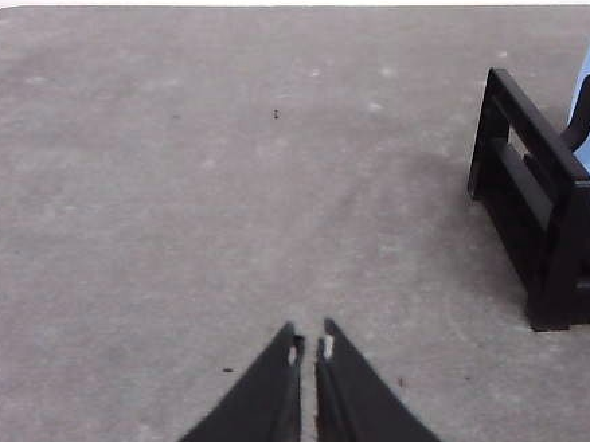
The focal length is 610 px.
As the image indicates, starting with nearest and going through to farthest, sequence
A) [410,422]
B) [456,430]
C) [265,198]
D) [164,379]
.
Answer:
[410,422] → [456,430] → [164,379] → [265,198]

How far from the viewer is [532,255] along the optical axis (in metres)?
0.284

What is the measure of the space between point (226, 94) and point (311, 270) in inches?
9.04

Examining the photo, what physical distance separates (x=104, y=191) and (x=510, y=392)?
10.17 inches

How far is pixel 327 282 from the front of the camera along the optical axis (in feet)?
1.009

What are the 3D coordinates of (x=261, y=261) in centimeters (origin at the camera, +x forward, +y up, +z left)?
(32.3, -2.1, 1.8)

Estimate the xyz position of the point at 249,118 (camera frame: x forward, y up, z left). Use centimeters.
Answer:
(45.9, 7.7, 3.5)

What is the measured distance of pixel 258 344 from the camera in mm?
276

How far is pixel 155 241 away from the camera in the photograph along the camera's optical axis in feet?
1.112

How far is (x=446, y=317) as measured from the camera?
0.287 metres

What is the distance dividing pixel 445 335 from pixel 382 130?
19.8 cm

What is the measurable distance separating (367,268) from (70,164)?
0.216 m

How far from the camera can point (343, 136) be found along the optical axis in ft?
1.422

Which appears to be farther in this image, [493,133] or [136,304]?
[493,133]

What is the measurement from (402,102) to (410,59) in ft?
0.304

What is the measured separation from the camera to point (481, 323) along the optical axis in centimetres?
28.3

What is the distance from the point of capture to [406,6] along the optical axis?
26.62 inches

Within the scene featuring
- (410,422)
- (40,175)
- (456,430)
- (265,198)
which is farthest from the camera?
(40,175)

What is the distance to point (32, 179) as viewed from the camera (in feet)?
1.288

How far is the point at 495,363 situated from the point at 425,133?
0.210 m

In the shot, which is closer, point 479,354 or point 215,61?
point 479,354

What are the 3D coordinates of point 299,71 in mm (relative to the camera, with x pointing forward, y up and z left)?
(530, 131, -4)
